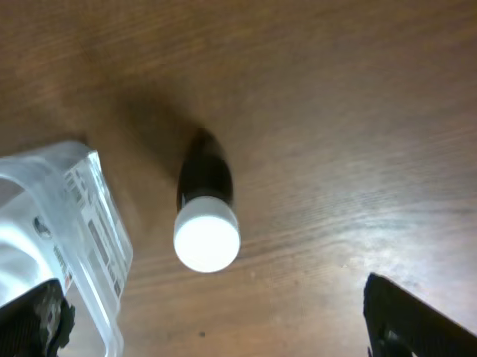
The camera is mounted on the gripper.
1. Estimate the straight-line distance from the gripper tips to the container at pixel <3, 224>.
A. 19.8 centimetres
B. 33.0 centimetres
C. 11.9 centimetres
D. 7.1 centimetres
C
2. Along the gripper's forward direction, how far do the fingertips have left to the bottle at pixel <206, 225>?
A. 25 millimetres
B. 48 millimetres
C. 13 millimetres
B
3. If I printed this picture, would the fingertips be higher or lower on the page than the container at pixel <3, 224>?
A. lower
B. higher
A
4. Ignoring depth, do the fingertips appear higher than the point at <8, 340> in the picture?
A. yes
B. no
A
